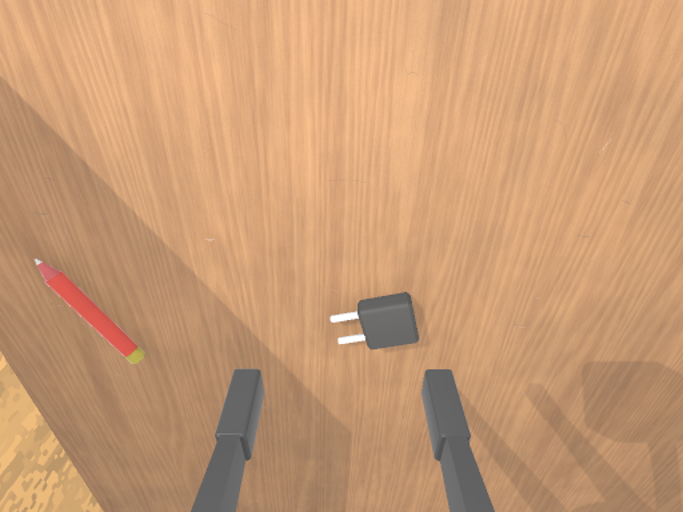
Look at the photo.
Input: Who's farther from the camera here, the pen near (91, 312) or the spot at pixel (400, 68)?
Output: pen near (91, 312)
Input: How far apart are the plug near (383, 322) and the pen near (91, 312) in real space, point to point? Give it in millimetres. Number only.
Output: 181
Input: what depth is the plug near (383, 322) at
Give it in millimetres. Number only.
Output: 229
